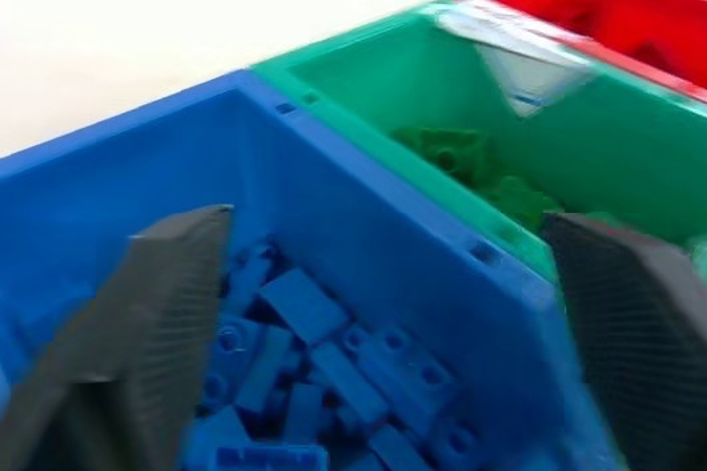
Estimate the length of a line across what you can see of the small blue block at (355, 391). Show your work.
True size ≈ 3.2 cm
Edges: (318, 347), (380, 420)
Apparent size = √((380 - 318)² + (420 - 347)²) = 96 px
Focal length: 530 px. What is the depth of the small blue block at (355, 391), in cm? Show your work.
Distance = focal length × true size / apparent size = 530 × 3.2 / 96 = 17.7 cm
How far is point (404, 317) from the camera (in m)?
0.174
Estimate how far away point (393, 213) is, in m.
0.155
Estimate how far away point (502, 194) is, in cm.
24.8
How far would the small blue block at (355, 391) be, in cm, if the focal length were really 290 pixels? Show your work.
Distance = focal length × true size / apparent size = 290 × 3.2 / 96 = 9.7 cm
